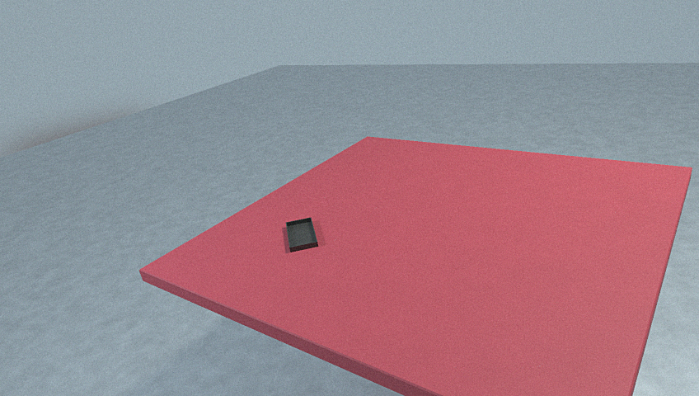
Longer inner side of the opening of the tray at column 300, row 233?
4 in.

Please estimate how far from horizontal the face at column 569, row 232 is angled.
0°.

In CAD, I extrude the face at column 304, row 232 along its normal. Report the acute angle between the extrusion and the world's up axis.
0°.

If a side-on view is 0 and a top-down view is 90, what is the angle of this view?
25°.

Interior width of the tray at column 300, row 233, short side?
2 in.

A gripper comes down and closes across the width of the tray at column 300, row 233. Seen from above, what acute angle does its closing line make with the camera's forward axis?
79°.

